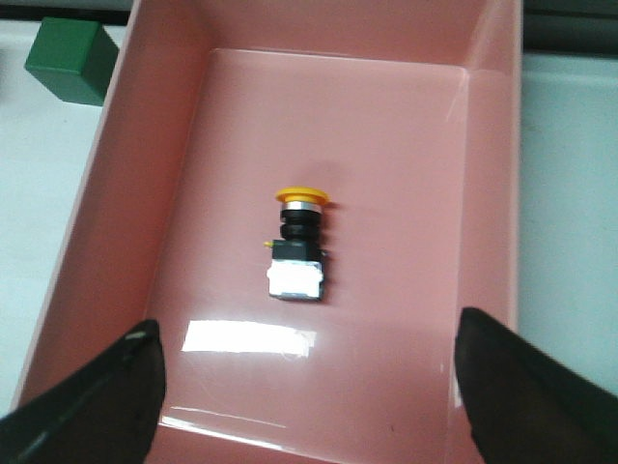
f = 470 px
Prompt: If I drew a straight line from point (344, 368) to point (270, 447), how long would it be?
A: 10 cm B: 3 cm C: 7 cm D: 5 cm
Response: C

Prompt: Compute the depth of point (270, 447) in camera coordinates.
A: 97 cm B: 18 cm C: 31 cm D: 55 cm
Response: C

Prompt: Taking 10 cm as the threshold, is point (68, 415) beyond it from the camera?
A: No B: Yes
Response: A

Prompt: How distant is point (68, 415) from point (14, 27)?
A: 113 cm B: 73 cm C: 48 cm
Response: C

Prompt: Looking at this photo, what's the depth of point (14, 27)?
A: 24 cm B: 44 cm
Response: B

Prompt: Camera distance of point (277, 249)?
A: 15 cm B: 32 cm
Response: B

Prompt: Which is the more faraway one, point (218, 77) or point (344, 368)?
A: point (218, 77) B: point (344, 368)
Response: A

